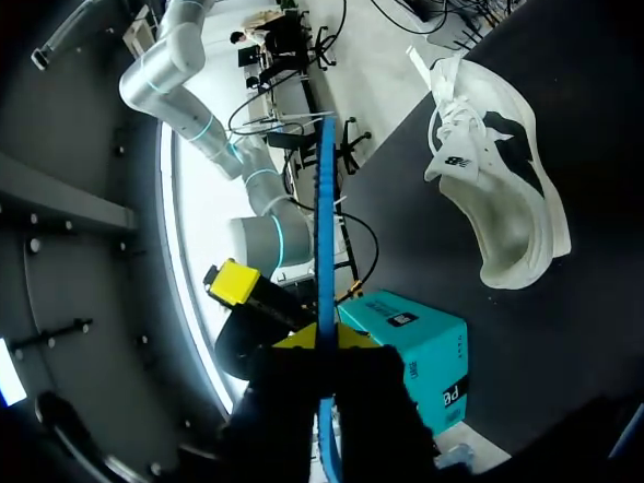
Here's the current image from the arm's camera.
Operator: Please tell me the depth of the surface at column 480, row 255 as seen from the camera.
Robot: roughly 297 mm
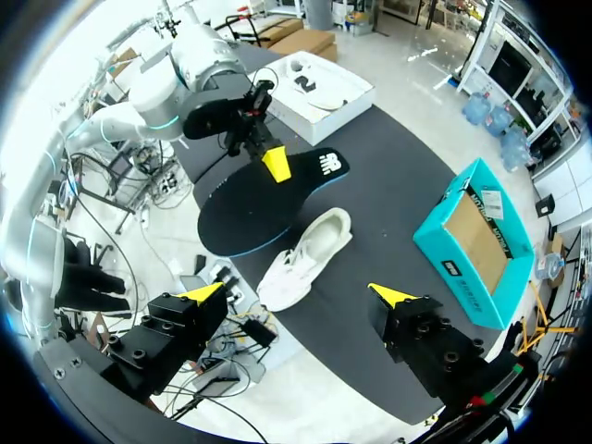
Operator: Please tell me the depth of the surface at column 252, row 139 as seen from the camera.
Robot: roughly 238 mm
